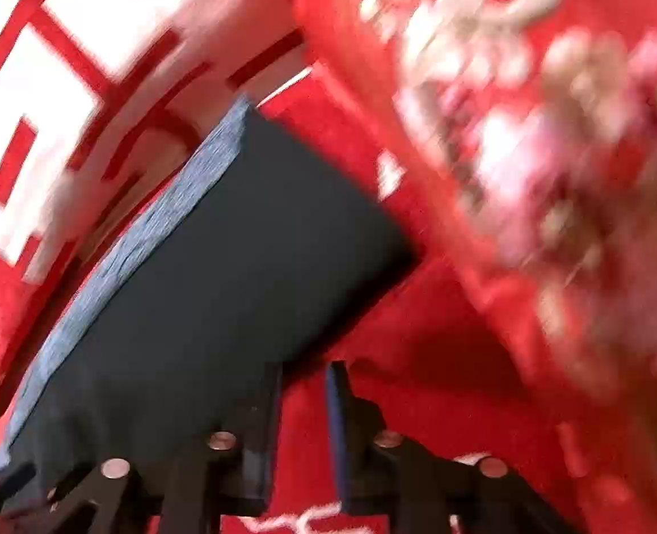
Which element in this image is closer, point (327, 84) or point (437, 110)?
point (437, 110)

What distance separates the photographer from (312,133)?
0.210 meters

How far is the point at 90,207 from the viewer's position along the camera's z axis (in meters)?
0.253

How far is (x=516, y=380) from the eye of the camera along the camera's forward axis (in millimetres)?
130

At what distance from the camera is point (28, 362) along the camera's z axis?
31.9 centimetres

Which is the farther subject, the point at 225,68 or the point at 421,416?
the point at 225,68

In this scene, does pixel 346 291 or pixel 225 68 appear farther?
pixel 225 68

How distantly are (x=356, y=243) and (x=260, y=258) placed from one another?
0.175 ft

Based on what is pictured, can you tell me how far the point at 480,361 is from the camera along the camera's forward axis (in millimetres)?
138

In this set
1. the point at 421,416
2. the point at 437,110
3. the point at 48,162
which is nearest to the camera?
the point at 437,110

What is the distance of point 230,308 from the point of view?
0.600 feet

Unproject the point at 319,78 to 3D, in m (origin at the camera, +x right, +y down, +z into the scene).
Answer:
(-0.004, -0.134, 0.223)

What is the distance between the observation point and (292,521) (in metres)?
0.145

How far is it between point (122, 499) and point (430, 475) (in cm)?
6.5

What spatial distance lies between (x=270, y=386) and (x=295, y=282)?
2.99 inches

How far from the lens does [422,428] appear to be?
138mm

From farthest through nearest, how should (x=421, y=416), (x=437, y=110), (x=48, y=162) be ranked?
(x=48, y=162) > (x=421, y=416) > (x=437, y=110)

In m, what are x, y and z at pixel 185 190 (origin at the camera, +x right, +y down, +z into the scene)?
(-0.096, -0.053, 0.220)

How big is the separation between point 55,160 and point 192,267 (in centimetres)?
14.6

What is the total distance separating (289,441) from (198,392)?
0.058 m

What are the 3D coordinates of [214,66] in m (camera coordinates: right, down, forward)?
(-0.083, -0.154, 0.224)

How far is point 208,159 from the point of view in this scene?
0.216 metres

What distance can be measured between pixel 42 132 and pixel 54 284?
0.595ft
